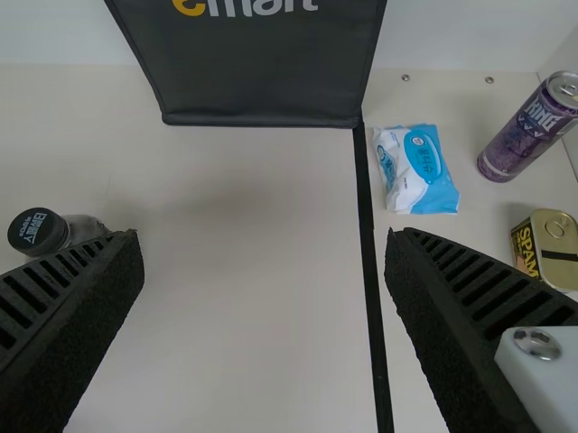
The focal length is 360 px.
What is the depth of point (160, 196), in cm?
48.5
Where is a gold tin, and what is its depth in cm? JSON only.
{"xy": [545, 241], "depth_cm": 41.8}
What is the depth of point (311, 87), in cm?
47.3
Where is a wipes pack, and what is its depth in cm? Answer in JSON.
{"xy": [416, 176], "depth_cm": 44.0}
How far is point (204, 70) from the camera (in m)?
0.449
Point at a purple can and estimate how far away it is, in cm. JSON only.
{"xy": [546, 116], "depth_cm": 38.7}
